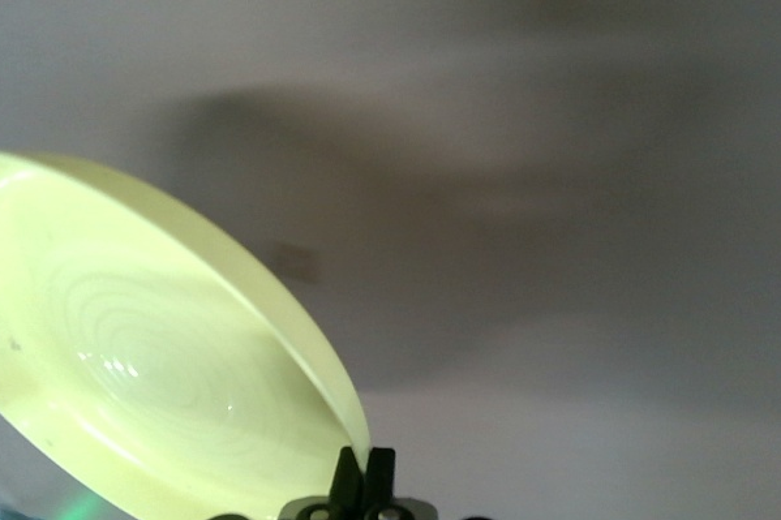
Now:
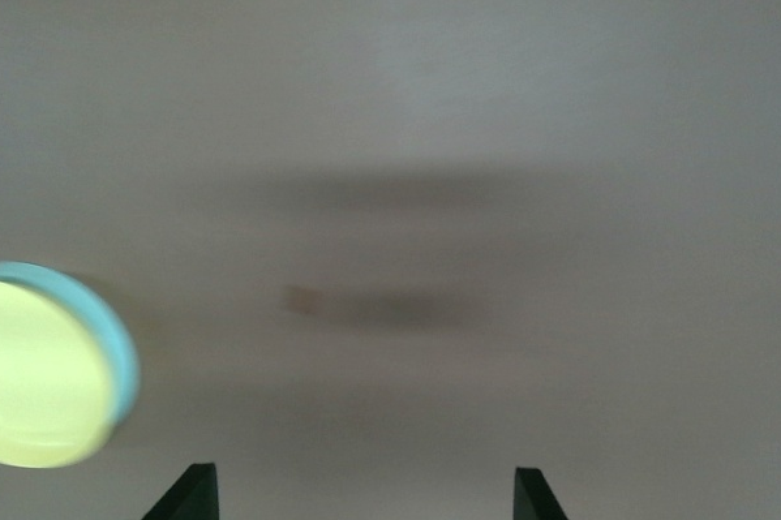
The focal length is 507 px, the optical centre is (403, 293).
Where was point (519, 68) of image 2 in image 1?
out of view
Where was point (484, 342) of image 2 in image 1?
[579, 335]
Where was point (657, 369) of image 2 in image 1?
out of view
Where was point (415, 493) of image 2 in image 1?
[480, 505]
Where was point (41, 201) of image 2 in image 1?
out of view
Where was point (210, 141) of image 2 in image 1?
[84, 12]
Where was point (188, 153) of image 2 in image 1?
[64, 38]
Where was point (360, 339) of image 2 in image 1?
[377, 319]
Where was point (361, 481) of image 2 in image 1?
[409, 482]
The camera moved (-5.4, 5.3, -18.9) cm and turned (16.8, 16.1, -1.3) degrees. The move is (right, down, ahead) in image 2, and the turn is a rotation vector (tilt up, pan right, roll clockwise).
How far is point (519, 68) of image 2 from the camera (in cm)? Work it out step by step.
Same point in image 1: out of view, so can't triangulate
Depth by eye ~ 36.6 cm
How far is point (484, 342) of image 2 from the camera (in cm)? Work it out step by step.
Same point in image 1: (579, 335)
Lens distortion: small
Corrected for the turn = (579, 335) rotated by (-16.8, -16.1, 1.3) degrees = (433, 490)
Shift in y = 490 - 342 = 148 px
Pixels from centre = 490 - 293 = 197 px
Depth = (focal length * move down - pixels from centre * move ahead) / shift = (507 * 5.3 - 197 * (-18.9)) / 148 = (2687.1 - (-3723.3)) / 148 = 6410.4 / 148 = 43.3 cm
